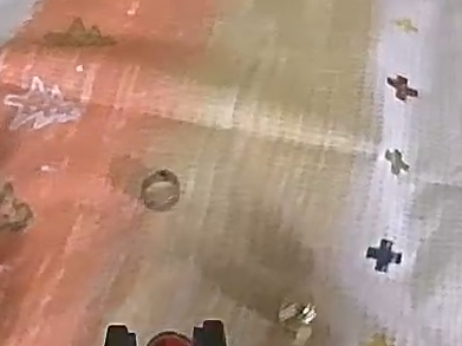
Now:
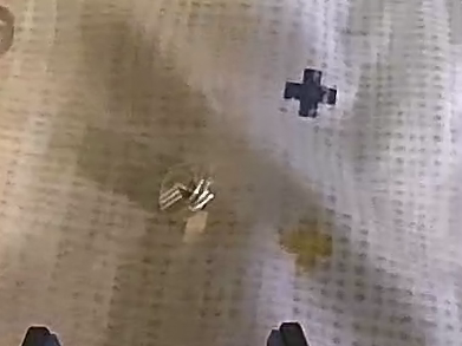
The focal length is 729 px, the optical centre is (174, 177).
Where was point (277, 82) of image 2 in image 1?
[362, 246]
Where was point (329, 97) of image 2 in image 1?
[396, 259]
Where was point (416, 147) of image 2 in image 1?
[453, 295]
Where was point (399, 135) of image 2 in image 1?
[442, 287]
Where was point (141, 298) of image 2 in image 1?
out of view
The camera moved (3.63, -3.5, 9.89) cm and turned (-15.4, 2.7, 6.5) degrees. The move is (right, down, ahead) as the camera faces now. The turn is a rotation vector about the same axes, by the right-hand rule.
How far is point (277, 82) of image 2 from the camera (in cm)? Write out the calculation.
In image 1: (362, 246)
Lens distortion: too large to triangulate
Estimated depth ≈ 22.7 cm
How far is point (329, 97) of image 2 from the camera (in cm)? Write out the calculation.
In image 1: (396, 259)
Lens distortion: too large to triangulate
Estimated depth ≈ 22.5 cm
